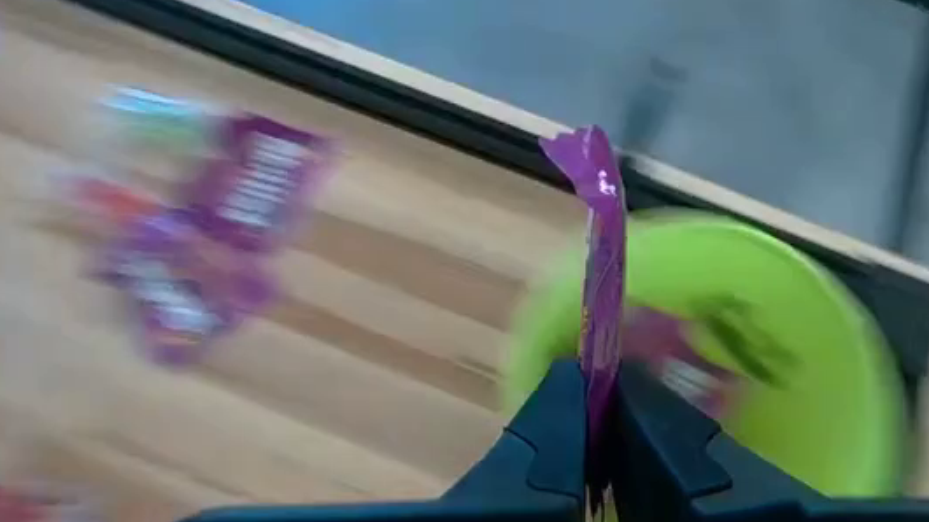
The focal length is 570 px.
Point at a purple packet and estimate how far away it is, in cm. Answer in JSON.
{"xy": [255, 181], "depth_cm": 33.7}
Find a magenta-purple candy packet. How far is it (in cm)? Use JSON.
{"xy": [579, 151], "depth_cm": 10.4}
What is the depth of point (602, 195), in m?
0.096
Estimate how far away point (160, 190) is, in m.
0.338
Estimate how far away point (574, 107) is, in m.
1.348
